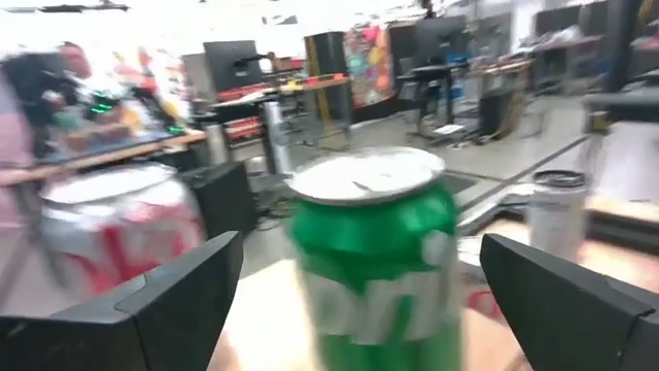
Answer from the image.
Question: Quick one: depth of pixel column 457, row 58?
Answer: Approximately 3934 millimeters.

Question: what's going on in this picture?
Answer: a gripper's two dark jaws are open in front of a drink can, with more cans nearby and a blurry workshop behind.

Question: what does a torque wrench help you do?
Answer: tighten bolts to a set torque

Question: Can you tell me which is farther away, pixel column 353, row 312 or pixel column 610, row 102?
Answer: Pixel column 610, row 102.

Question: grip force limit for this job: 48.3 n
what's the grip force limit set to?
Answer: the grip force limit is 48.3 n.

Question: What's the depth of the green can at column 376, row 259 in this frame?
Answer: Approximately 115 millimeters.

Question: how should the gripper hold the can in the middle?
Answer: gently around its sides, so it doesn't get crushed

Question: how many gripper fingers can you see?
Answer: two

